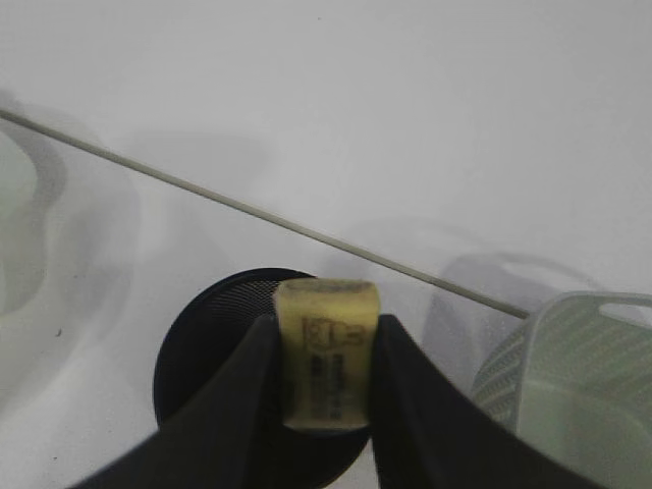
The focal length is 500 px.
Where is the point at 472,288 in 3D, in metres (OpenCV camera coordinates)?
(0.095, 0.042, 0.331)

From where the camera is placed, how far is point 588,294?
0.23 meters

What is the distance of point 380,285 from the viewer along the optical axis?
32.0 centimetres

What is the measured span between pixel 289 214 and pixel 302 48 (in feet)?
0.52

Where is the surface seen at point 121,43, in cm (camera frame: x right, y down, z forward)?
(-15.6, -13.7, 38.1)

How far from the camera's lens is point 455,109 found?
407mm

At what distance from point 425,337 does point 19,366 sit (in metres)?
0.23

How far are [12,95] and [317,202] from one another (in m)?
0.22

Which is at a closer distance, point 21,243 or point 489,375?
point 489,375

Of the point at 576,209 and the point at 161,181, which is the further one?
the point at 576,209

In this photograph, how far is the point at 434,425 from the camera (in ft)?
0.24

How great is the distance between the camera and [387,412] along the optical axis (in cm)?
9.2

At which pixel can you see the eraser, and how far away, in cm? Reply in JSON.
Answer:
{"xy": [326, 350], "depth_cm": 10.7}

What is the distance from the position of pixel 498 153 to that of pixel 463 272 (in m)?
0.11

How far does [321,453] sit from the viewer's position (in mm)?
180

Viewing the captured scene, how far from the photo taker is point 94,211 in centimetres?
31.2

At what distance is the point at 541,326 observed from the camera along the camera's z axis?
0.854 ft
